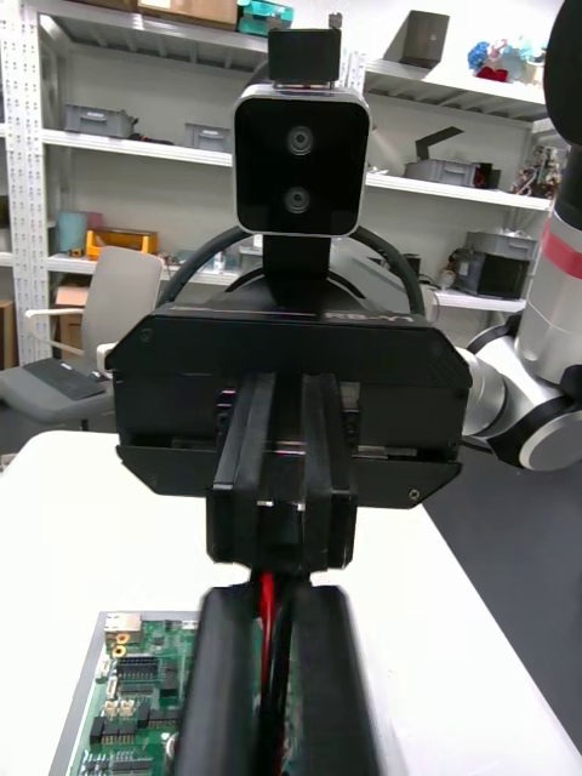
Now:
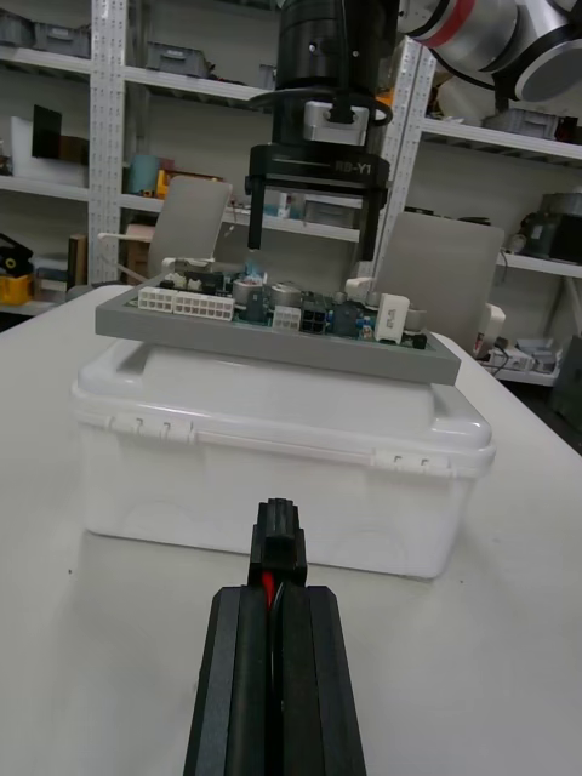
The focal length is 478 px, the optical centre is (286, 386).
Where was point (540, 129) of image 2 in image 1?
[459, 177]
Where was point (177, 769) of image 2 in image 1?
out of view
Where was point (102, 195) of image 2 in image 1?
[27, 260]
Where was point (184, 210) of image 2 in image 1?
[117, 284]
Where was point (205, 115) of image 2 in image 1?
[131, 169]
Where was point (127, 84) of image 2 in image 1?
[47, 145]
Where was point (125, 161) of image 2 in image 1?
[50, 221]
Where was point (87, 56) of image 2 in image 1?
[1, 119]
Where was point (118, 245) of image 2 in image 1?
[49, 322]
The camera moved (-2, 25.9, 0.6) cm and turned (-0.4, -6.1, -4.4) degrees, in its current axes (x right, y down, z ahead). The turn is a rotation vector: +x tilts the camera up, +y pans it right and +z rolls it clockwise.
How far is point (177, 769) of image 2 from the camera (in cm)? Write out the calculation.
In image 1: out of view, so can't triangulate
Estimated depth ≈ 18.5 cm
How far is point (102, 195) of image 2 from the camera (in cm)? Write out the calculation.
In image 1: (27, 260)
Lens distortion: small
With the camera's turn undone = (27, 260) rotated by (0.4, 6.1, 4.4) degrees = (99, 246)
Disparity in y = 246 - 195 = 51 px
Pixels from centre = 246 - 386 = -140 px
Depth = (focal length · move down - pixels from centre · move ahead) / disparity = (478 · 25.9 - (-140) · 0.6) / 51 = (12380.2 - (-84)) / 51 = 12464.2 / 51 = 244.4 cm
